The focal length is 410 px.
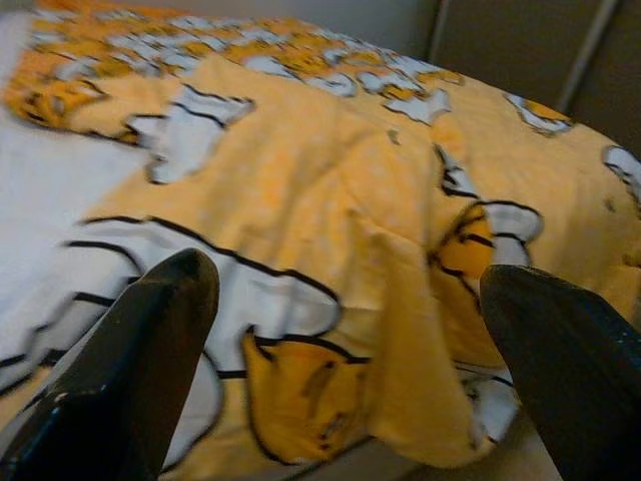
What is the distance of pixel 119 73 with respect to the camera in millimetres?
683

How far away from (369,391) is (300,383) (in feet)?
0.323

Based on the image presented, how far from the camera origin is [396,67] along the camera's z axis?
86.8 centimetres

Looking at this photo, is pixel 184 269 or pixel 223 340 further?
pixel 223 340

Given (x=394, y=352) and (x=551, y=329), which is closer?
(x=551, y=329)

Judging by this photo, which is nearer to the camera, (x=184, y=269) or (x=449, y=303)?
(x=184, y=269)

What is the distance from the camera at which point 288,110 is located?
17.78 inches

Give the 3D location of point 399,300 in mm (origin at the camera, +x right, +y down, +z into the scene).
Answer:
(71, 60, 382)

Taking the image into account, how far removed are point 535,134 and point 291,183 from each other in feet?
1.452

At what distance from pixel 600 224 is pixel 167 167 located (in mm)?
568

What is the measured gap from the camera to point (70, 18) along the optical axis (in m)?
1.020

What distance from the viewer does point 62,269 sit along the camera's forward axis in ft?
1.011

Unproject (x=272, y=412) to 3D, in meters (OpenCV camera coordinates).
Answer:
(-0.041, 0.143, 0.332)

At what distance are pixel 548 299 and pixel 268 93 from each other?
0.461 metres

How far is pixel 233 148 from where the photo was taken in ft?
1.373

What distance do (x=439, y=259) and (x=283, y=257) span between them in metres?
0.160

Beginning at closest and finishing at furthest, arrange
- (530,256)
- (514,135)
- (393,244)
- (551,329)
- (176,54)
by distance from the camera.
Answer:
1. (551,329)
2. (393,244)
3. (530,256)
4. (514,135)
5. (176,54)

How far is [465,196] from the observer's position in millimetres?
399

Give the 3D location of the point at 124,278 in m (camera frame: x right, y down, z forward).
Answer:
(-0.149, 0.031, 0.306)

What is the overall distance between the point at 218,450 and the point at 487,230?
0.989ft

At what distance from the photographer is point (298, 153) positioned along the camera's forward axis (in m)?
0.403

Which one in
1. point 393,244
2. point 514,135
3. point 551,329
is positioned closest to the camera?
point 551,329

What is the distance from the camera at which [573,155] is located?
589mm
